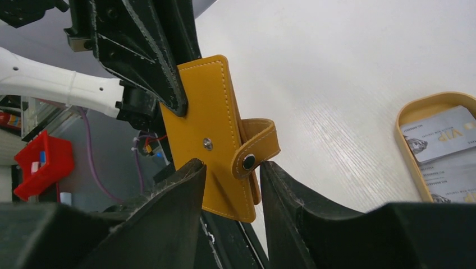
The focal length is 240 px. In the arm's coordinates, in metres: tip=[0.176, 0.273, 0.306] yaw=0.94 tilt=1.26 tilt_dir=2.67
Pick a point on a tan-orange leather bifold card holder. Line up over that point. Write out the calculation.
Tan-orange leather bifold card holder: pixel (232, 142)
Where the gripper would land: (232, 163)
Gap right in the picture ≈ 0.005 m
Gap up in the picture ≈ 0.009 m
Picture right, in the arm's axes = (cos(yaw), sin(yaw)) = (cos(0.94), sin(0.94)) = (0.590, 0.808)
Picture up, in the arm's axes = (-sin(yaw), cos(yaw)) = (-0.808, 0.590)
Move = gap right * picture right + gap up * picture up = 0.005 * (0.590, 0.808) + 0.009 * (-0.808, 0.590) = (-0.004, 0.009) m
New position = tip + move = (0.176, 0.273) + (-0.004, 0.009) = (0.172, 0.282) m
Length of the move = sqrt((-0.004)^2 + 0.009^2) = 0.010 m
Lined up before the move (within 0.02 m)? 0.010 < 0.02, so yes
